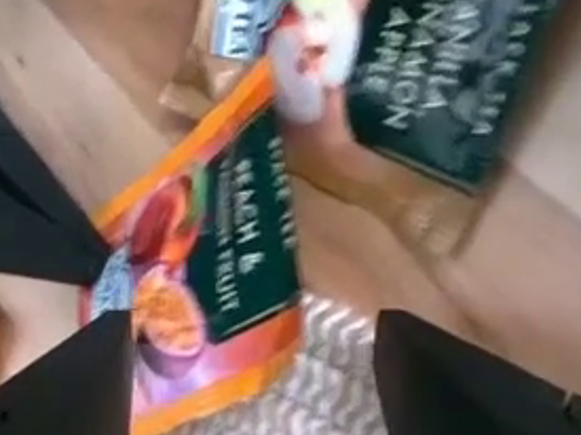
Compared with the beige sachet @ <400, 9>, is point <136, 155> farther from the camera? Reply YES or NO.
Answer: YES
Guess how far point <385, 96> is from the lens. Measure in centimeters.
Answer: I'd estimate 12.9 cm.
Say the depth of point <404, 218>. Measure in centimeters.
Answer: The camera is 12.8 cm from point <404, 218>.
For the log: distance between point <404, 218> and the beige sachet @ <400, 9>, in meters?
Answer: 0.038 m
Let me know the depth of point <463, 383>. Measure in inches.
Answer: It's about 3.2 in away.
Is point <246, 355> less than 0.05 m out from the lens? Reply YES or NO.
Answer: NO
